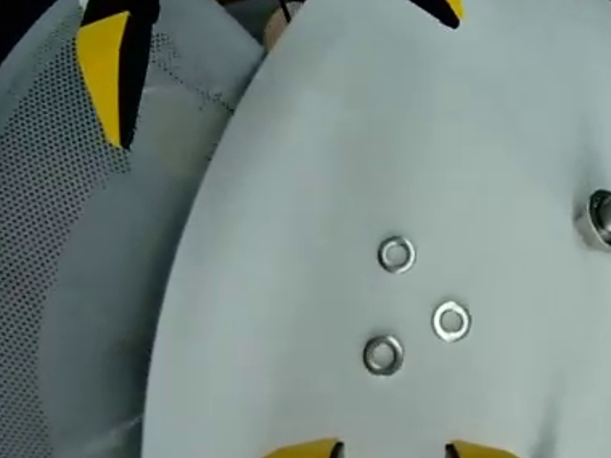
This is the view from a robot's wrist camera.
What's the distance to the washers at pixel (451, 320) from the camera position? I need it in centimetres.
Seen from the camera, the washers at pixel (451, 320) lies at a depth of 14.7 centimetres.

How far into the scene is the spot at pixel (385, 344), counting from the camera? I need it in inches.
The spot at pixel (385, 344) appears at a camera distance of 5.9 inches.

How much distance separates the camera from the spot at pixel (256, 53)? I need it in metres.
The spot at pixel (256, 53) has a depth from the camera of 0.258 metres.

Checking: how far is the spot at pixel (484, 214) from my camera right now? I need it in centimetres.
From the viewpoint of this photo, the spot at pixel (484, 214) is 16.3 centimetres away.

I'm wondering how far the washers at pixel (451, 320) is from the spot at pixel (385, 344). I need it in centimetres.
The spot at pixel (385, 344) and the washers at pixel (451, 320) are 3.4 centimetres apart.

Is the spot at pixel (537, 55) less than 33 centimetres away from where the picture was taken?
yes

